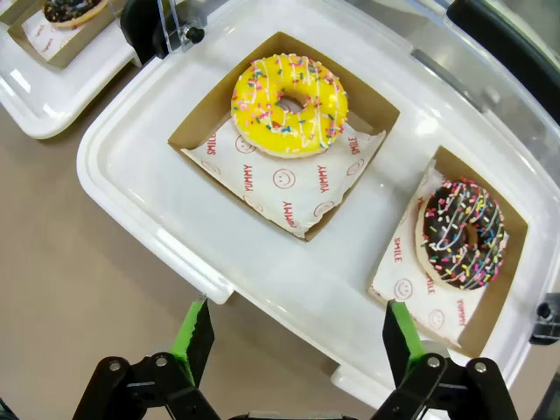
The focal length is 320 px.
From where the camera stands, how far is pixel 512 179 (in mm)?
287

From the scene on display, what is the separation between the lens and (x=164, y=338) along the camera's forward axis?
23.2 centimetres

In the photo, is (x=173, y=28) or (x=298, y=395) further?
(x=298, y=395)

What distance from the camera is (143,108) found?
0.24m

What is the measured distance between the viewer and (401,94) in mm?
285

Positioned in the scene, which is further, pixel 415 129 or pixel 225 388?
pixel 415 129

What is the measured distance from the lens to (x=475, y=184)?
0.806 ft

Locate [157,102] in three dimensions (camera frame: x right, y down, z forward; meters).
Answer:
(-0.106, -0.098, 0.248)

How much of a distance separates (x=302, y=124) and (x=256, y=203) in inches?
2.71

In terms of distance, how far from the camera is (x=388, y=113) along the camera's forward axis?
0.25 m

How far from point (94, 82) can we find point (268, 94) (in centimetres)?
16.1

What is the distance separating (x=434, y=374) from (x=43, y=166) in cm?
33.5

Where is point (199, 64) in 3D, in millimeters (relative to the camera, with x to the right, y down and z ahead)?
(-74, -138, 258)

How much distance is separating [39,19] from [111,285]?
34.3cm

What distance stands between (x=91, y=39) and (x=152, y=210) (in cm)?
20.4

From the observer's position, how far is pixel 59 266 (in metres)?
0.23

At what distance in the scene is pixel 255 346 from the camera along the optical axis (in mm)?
239

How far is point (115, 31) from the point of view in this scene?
10.05 inches

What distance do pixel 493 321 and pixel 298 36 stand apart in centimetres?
32.5

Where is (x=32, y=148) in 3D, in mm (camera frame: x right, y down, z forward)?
(-250, -69, 245)

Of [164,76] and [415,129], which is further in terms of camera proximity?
[415,129]
